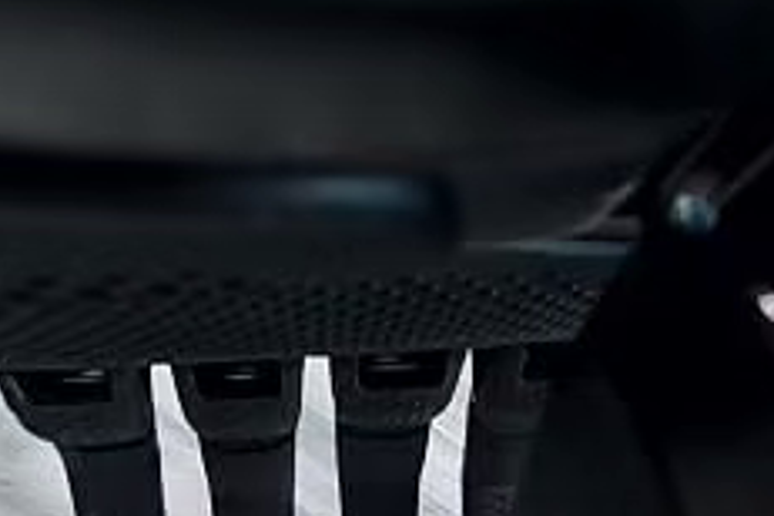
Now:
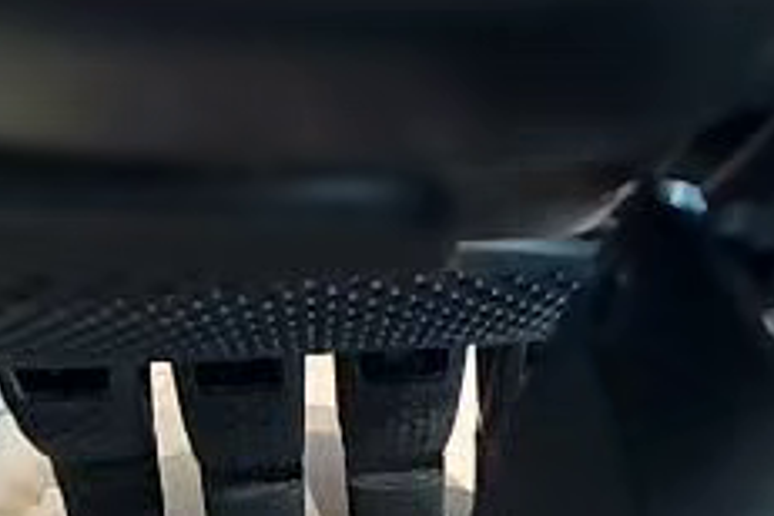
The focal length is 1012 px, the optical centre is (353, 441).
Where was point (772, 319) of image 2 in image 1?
on the gripper
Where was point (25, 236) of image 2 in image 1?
on the gripper
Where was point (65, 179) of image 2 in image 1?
on the gripper
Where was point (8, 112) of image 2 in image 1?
on the gripper
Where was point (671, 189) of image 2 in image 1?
on the gripper
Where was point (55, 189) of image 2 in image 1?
on the gripper
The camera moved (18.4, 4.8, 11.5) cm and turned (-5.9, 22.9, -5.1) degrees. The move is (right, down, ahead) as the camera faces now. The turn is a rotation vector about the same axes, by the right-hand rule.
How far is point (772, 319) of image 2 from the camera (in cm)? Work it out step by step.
In image 1: it moves with the camera, so can't triangulate
Depth ≈ 6.3 cm
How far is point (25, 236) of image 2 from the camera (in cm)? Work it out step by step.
In image 1: it moves with the camera, so can't triangulate
Depth ≈ 6.6 cm
